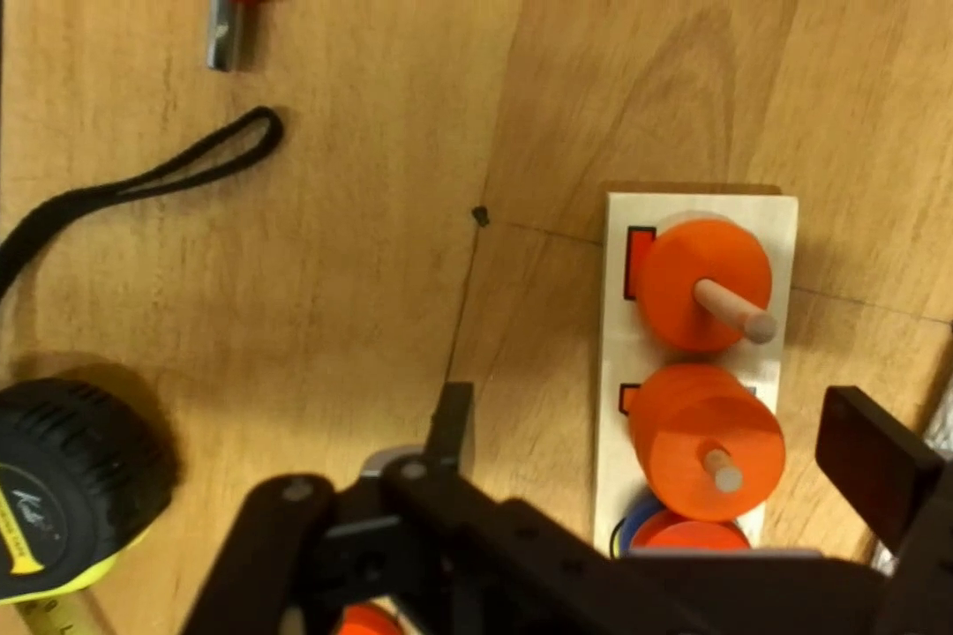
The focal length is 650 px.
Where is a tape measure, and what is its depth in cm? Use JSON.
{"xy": [43, 485], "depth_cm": 17.7}
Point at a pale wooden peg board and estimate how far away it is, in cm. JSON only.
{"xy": [617, 458], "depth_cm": 20.5}
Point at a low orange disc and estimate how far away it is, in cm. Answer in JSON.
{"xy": [691, 275], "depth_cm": 17.7}
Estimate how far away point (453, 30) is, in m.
0.182
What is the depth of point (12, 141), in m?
0.190
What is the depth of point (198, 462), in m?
0.214
